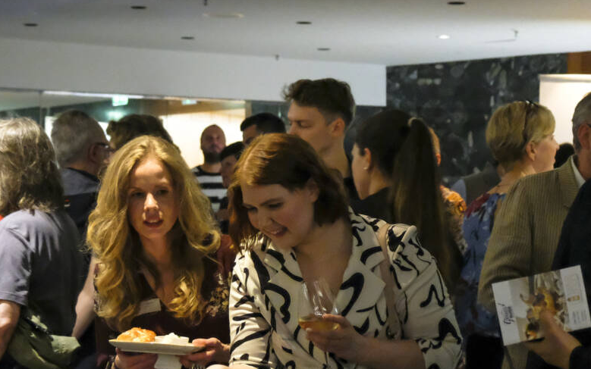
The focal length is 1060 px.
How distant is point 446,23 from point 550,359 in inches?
291

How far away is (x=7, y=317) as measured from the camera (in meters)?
3.06

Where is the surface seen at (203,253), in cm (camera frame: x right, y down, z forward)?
(-23, 17, 261)

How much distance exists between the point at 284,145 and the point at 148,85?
9278 millimetres

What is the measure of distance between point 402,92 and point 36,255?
1023 cm

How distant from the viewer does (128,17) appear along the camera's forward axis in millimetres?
8664

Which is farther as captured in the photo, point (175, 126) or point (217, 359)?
point (175, 126)

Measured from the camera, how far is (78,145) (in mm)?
4522

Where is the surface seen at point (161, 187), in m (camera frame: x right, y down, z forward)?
(-0.33, 0.01, 2.60)

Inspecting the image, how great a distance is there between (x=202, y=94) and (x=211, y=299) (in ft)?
30.5

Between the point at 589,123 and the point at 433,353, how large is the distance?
3.12 feet

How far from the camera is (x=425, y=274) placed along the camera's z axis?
2.24 meters

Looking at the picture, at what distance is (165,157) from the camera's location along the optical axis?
8.63 feet

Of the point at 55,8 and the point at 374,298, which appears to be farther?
the point at 55,8

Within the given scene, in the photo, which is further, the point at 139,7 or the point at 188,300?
the point at 139,7

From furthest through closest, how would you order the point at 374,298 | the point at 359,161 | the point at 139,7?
1. the point at 139,7
2. the point at 359,161
3. the point at 374,298

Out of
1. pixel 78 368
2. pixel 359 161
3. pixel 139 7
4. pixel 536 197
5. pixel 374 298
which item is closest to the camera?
pixel 374 298

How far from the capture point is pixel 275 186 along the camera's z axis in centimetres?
218

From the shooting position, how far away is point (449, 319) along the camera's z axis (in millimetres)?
2241

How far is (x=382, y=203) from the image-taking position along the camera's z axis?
10.4 ft

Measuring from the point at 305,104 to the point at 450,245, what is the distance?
2.29ft

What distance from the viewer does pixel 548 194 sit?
2.76 metres

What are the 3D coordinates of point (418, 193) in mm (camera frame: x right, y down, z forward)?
(358, 27, 3078)
